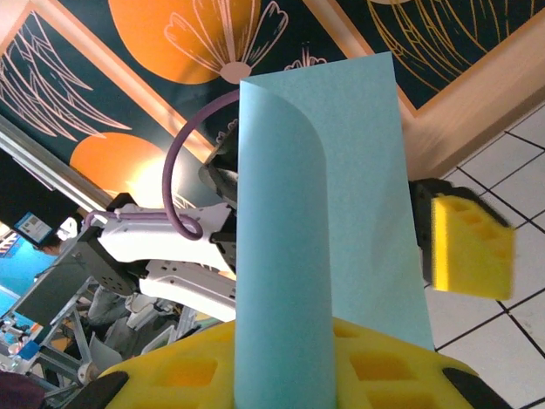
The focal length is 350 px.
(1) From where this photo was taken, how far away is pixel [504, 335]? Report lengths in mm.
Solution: 399 mm
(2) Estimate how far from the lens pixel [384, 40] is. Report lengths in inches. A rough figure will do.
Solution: 25 in
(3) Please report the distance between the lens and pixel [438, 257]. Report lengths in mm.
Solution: 198 mm
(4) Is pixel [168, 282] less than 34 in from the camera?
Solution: yes
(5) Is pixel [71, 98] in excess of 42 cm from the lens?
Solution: yes
